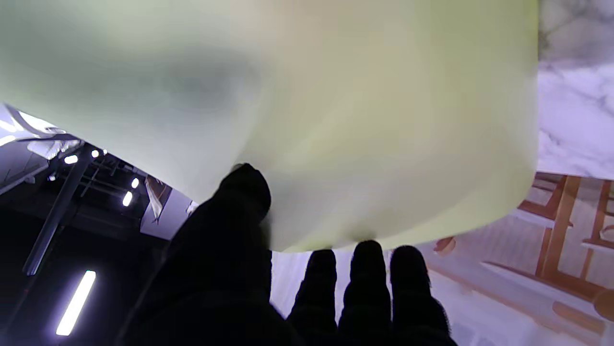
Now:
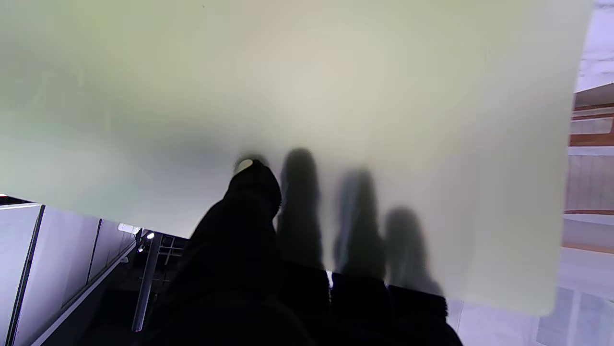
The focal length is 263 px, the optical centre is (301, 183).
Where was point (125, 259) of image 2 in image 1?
[32, 180]
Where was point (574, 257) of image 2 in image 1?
[484, 304]
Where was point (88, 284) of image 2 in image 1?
out of view
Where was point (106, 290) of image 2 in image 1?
[0, 209]
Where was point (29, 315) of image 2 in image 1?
out of view
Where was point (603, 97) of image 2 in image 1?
[552, 173]
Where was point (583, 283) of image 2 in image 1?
[484, 328]
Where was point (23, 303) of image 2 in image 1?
out of view
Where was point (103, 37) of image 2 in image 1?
out of view
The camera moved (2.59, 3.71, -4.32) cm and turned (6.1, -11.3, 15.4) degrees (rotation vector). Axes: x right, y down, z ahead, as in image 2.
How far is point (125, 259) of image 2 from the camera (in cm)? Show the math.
Match in image 1: (32, 180)
Lens distortion: small
With the camera's turn undone = (32, 180) rotated by (-6.1, 11.3, -15.4) degrees = (128, 262)
Disparity in x = 128 - 125 = 3 px, too small to triangulate
Depth by eye: about 472.0 cm
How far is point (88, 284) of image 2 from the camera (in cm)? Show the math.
Match in image 1: out of view, so can't triangulate
Depth by eye: about 412.5 cm
